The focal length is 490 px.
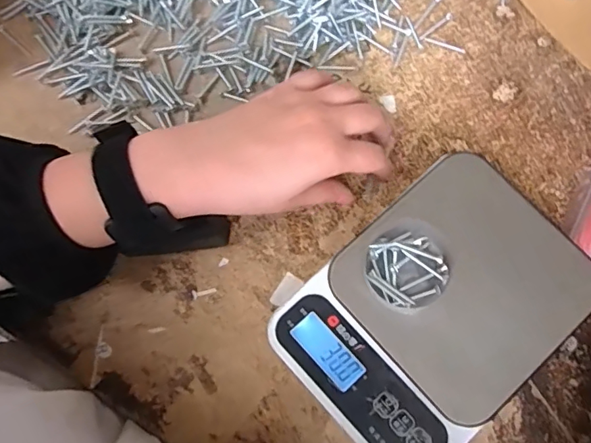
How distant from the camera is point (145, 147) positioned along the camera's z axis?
29.2 centimetres

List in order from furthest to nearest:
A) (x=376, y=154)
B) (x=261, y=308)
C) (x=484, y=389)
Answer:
(x=261, y=308) > (x=376, y=154) > (x=484, y=389)

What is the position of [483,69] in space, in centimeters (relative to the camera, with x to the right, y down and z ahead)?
(15.1, -12.1, 37.7)

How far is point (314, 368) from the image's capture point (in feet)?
1.047

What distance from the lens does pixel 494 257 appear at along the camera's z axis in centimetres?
31.0

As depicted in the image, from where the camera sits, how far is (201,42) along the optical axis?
0.411 meters

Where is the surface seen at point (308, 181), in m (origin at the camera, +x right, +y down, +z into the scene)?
(0.010, -0.024, 0.304)

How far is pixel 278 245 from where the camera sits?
36.3 centimetres

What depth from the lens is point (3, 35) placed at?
435mm

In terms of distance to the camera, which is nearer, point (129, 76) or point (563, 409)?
point (563, 409)

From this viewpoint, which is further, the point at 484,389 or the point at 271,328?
the point at 271,328

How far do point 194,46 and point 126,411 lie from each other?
0.912 ft

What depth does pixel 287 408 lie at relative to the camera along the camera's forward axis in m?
0.330

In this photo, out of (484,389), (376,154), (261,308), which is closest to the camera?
(484,389)

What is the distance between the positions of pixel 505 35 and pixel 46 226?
1.163 feet

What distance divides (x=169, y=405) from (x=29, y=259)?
0.426 feet

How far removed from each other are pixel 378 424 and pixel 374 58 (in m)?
0.275

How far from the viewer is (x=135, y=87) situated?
410 mm

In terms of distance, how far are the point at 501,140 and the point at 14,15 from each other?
0.400 m

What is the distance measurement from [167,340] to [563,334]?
26.5 cm

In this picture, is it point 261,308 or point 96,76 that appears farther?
point 96,76

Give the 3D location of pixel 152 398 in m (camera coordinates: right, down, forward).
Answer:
(-0.095, 0.121, 0.346)

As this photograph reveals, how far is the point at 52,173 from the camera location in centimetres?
30.3
